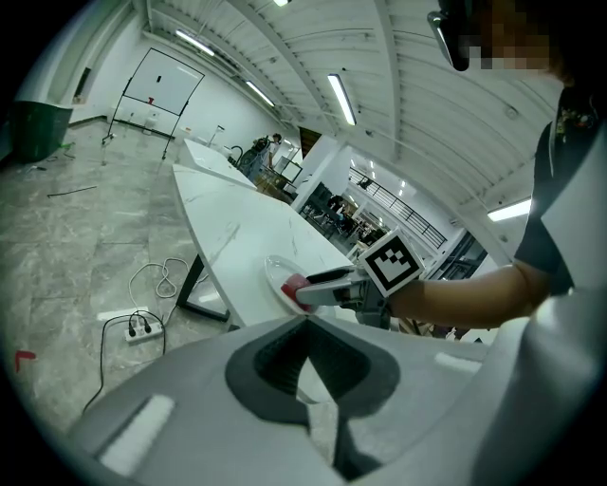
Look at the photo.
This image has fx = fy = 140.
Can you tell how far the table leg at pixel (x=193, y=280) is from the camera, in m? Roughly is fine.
0.58
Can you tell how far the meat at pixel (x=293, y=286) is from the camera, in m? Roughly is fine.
0.23
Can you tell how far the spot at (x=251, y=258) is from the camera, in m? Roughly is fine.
0.27
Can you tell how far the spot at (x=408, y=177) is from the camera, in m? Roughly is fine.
2.73
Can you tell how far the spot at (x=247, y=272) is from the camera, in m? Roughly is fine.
0.23
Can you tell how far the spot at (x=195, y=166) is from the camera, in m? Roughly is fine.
1.02
